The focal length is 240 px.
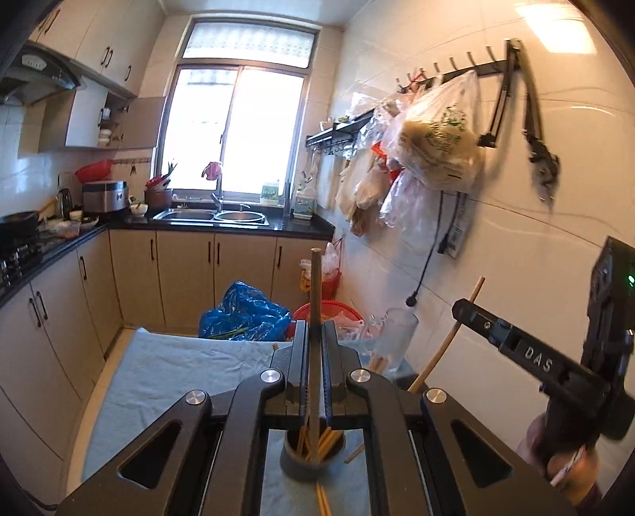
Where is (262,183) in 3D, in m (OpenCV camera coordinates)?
(-0.427, -0.649, 1.859)

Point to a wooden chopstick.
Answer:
[316, 286]

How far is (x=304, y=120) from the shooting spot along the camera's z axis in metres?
1.683

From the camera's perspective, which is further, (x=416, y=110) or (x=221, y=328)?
(x=221, y=328)

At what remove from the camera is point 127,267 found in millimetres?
1191

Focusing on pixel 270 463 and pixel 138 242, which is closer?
pixel 270 463

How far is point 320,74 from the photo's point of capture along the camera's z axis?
1.555m

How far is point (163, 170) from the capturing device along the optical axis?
158.0 cm

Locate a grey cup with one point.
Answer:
(314,463)

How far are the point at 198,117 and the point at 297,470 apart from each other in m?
2.146

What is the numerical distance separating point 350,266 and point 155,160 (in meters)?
1.679

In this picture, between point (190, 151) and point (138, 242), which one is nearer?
point (138, 242)

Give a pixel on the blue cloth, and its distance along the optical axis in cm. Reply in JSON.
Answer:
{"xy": [179, 369], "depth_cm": 42.4}

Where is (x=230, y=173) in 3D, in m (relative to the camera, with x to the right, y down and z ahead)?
(-0.671, -0.720, 1.755)

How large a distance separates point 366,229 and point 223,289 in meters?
0.922

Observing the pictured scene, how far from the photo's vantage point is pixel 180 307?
54.44 inches

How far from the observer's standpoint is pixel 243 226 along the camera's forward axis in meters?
1.361

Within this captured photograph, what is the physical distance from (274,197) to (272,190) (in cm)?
6.0

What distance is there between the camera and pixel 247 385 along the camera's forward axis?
7.2 cm

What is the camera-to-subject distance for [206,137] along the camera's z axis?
161.0cm
